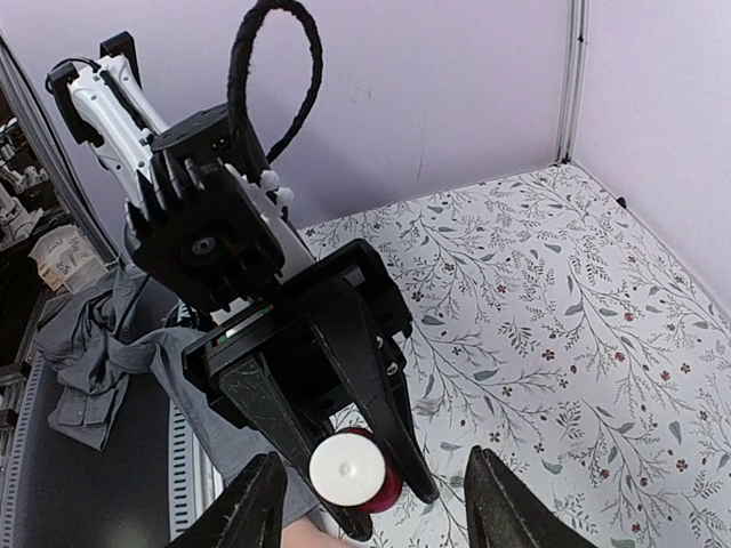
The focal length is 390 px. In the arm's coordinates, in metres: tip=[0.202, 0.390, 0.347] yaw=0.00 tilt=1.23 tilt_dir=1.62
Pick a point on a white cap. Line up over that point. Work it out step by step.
White cap: at (346, 462)
Where the gripper would land: (376, 479)
Gap right in the picture ≈ -0.008 m
Gap up in the picture ≈ 0.004 m
Picture right, in the arm's axes = (cos(yaw), sin(yaw)) = (cos(0.00), sin(0.00)) = (1.000, 0.000)
Picture up, in the arm's axes = (-sin(yaw), cos(yaw)) = (0.000, 1.000)
Move = gap right × picture right + gap up × picture up = -0.008 × (1.000, 0.000) + 0.004 × (0.000, 1.000) = (-0.008, 0.004) m
Target = tip + move = (0.202, 0.390) + (-0.008, 0.004) = (0.194, 0.394) m
Distance to move = √((-0.008)² + 0.004²) = 0.009 m
Lined up before moving (within 0.02 m)? 0.009 < 0.02, so yes
